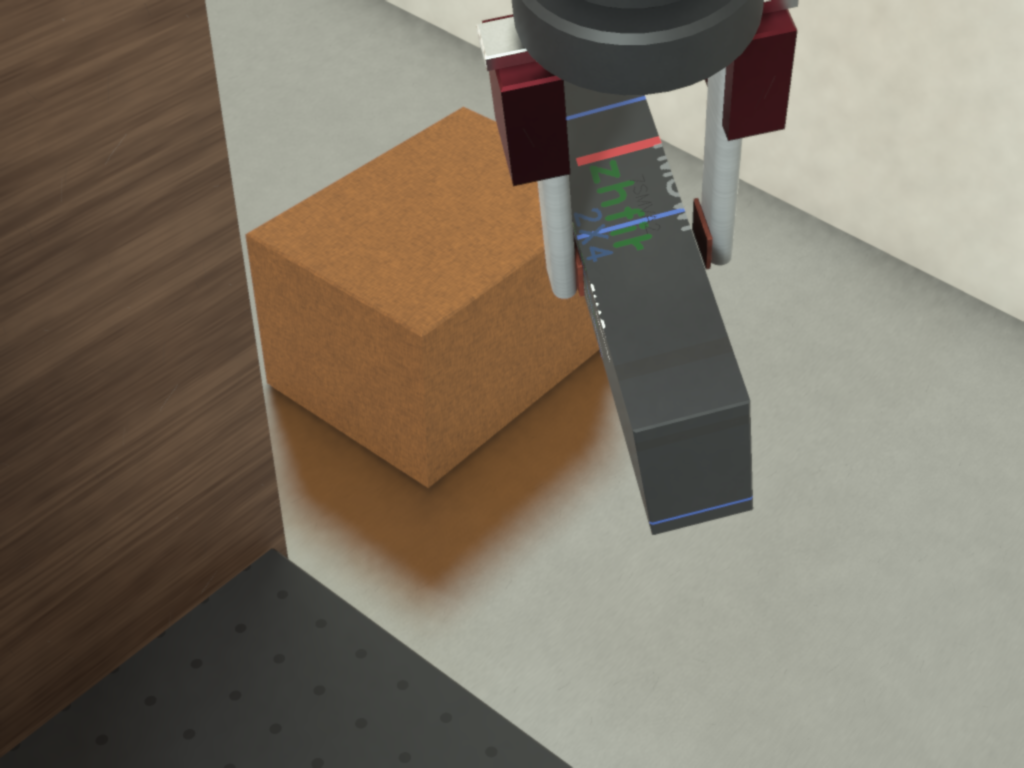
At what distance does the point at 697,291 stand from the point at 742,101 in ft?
0.241

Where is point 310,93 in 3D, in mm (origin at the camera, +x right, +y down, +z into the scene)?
(-468, -674, 3134)

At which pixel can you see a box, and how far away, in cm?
[656,317], 47.5 cm

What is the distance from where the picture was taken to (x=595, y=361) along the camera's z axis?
8.038 feet

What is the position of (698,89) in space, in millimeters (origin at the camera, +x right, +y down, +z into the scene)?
(395, -623, 2858)

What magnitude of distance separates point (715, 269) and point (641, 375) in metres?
2.234

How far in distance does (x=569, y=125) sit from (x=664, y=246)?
0.071 meters

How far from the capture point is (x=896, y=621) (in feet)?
6.637

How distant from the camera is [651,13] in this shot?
377 millimetres

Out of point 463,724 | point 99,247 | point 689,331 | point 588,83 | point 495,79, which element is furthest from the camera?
point 463,724

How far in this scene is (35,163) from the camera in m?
0.594

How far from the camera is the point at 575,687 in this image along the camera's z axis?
6.324ft

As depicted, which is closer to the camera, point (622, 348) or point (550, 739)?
point (622, 348)

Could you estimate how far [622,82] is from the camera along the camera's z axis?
1.270ft

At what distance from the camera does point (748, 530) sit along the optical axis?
7.064 ft

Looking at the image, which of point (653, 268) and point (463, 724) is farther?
point (463, 724)

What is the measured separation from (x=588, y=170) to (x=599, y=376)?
1912 millimetres

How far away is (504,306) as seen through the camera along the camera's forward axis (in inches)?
84.02
